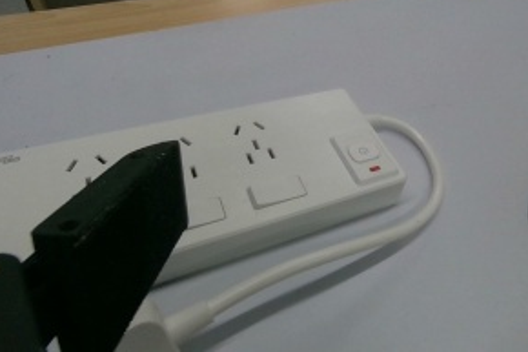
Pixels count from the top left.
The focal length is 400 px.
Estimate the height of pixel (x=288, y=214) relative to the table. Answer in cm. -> 2.3
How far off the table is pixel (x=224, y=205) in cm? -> 2.3
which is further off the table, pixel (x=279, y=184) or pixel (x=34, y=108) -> pixel (x=279, y=184)
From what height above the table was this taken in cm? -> 19.4
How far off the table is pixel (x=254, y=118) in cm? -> 2.4
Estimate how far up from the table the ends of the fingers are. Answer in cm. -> 11.3
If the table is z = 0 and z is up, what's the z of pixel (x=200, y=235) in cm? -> 2.3
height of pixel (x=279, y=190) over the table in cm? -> 2.5
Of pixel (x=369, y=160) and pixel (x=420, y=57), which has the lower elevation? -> pixel (x=420, y=57)
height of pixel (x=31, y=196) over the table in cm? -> 2.3
